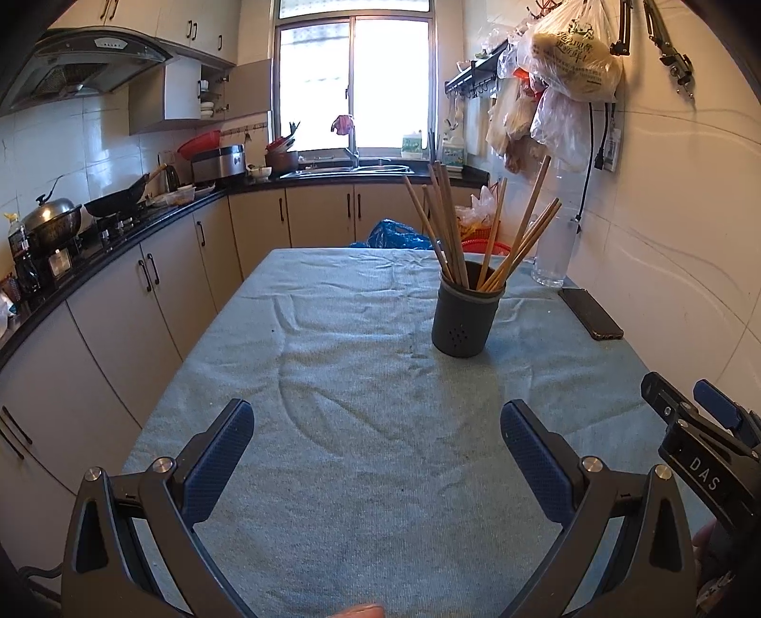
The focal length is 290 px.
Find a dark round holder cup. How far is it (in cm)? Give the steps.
Position in the image: (463, 318)
Opposite edges: (435, 313), (492, 323)
Size in pixels = sqrt((492 - 435)^2 + (323 - 313)^2) = 58 px
Actual size ≈ 7.1 cm
Depth = focal length * actual size / size in pixels = 290 * 7.1 / 58 = 35.5 cm
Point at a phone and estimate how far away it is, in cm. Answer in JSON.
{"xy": [585, 307], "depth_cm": 45.2}
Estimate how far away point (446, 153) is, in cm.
162.7
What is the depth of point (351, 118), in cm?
147.1
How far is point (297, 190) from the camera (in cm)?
138.8
